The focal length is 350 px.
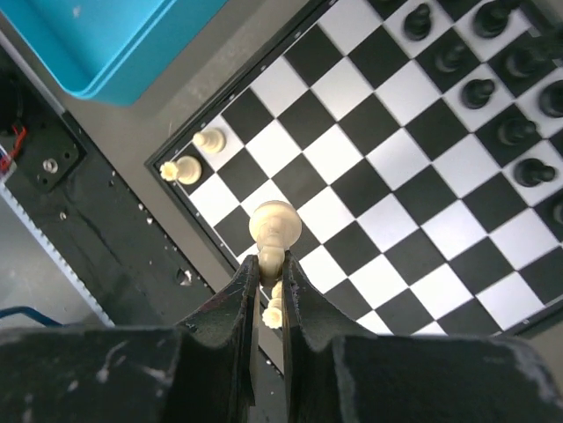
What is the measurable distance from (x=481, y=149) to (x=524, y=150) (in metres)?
0.029

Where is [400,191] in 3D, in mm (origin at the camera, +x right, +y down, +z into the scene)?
(95, -18, 273)

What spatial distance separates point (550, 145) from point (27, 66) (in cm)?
48.1

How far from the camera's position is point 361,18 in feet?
0.856

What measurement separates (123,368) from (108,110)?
367 millimetres

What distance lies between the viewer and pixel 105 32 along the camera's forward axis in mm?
324

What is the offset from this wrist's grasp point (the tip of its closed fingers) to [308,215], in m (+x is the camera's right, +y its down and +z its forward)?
(0.026, -0.019, 0.143)

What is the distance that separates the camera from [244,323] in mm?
81

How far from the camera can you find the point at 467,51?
0.815ft

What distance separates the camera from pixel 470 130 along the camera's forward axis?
25.6 centimetres

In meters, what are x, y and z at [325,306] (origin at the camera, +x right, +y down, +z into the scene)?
(0.011, 0.024, 0.090)

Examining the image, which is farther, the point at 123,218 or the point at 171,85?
the point at 123,218

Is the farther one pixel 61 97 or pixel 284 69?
pixel 61 97

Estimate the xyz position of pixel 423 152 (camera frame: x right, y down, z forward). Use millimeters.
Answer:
(110, -48, 265)

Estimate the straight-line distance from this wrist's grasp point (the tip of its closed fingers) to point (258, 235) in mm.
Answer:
13

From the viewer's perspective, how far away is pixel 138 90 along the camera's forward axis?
322 mm

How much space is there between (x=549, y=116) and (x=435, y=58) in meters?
0.090

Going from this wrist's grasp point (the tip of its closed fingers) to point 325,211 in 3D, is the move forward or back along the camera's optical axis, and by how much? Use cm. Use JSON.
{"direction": "forward", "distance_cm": 13.9}

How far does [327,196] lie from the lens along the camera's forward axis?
0.937 ft

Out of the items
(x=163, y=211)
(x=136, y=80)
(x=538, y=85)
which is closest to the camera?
(x=538, y=85)

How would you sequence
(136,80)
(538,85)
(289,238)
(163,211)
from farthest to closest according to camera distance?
1. (163,211)
2. (136,80)
3. (538,85)
4. (289,238)

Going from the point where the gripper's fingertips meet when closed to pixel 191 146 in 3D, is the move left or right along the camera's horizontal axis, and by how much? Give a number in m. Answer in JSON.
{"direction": "left", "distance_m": 0.076}

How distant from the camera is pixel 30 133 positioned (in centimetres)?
35.4

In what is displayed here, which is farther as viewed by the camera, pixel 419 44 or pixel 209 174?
pixel 209 174

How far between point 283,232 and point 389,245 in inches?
6.19

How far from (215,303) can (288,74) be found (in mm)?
233

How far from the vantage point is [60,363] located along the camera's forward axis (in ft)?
0.104
